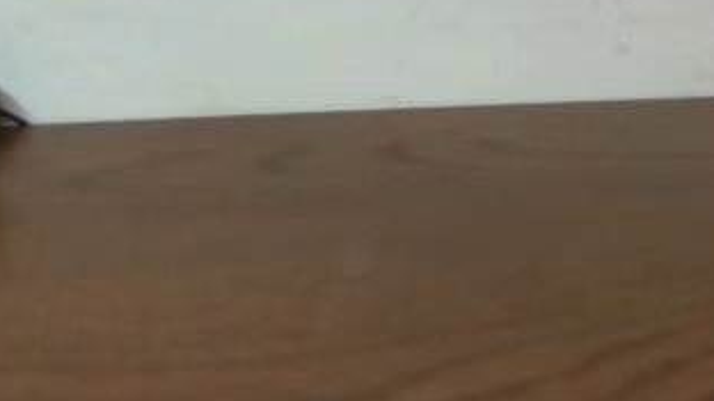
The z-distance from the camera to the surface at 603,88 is 61.3 cm.
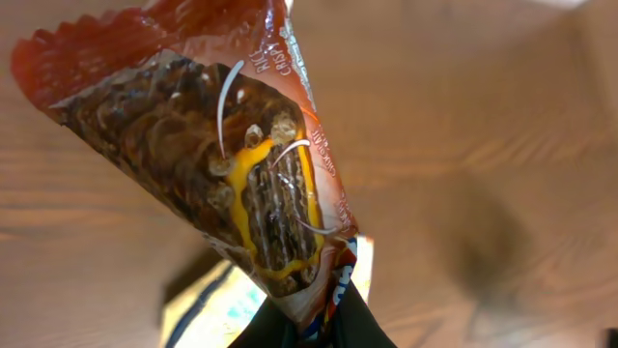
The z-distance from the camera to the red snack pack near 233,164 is 6.8 cm.
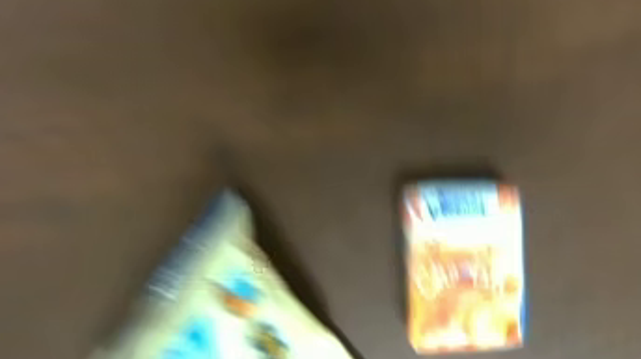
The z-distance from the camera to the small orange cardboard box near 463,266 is 25.8 cm.
